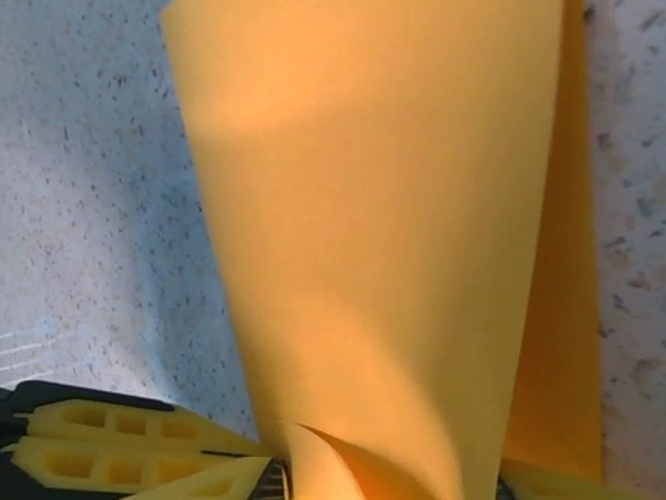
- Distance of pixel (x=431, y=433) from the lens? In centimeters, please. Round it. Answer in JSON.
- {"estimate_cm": 11}
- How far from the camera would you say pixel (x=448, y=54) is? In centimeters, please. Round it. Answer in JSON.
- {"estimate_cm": 9}
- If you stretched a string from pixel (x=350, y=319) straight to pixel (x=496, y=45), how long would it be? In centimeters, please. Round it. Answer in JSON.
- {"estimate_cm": 6}
